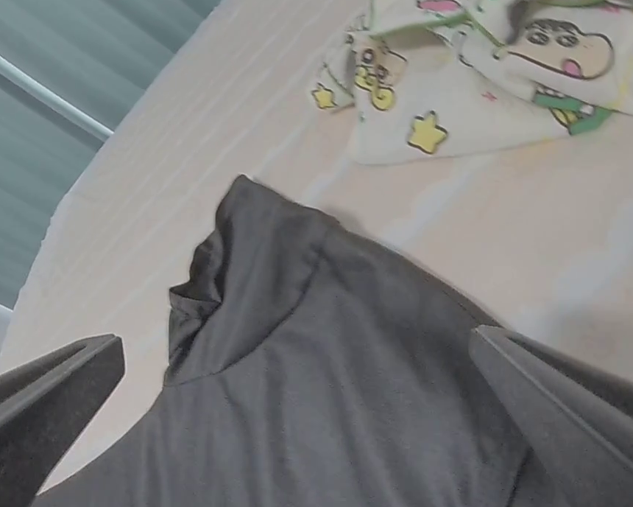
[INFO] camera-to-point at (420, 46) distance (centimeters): 20
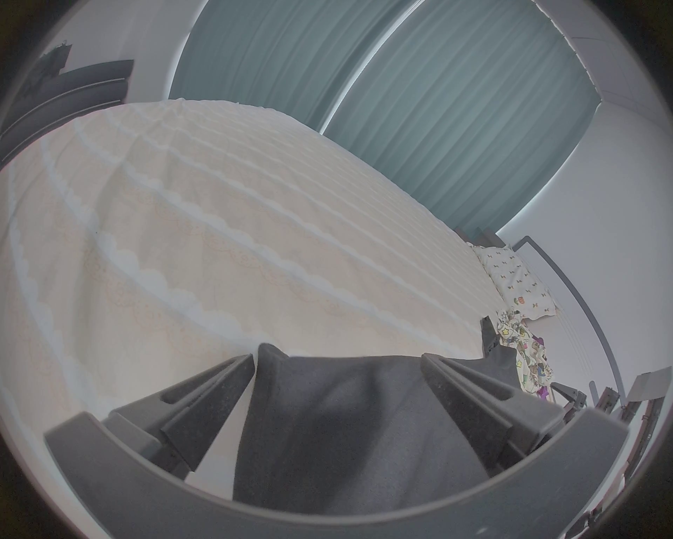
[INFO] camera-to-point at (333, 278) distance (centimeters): 19
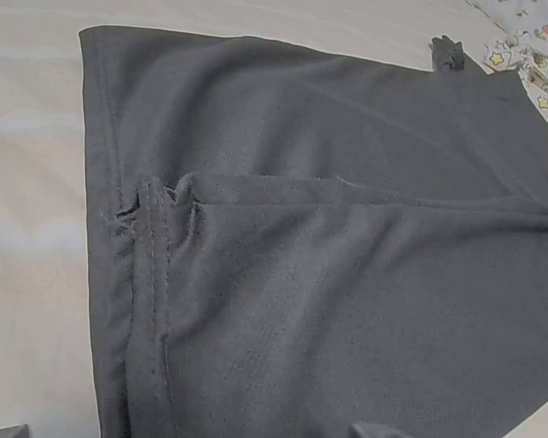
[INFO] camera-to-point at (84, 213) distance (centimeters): 15
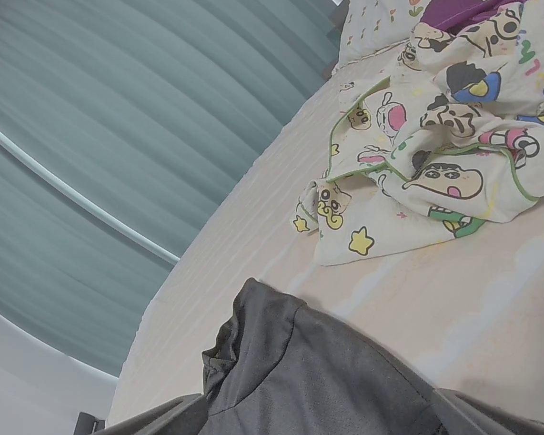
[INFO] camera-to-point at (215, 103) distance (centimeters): 135
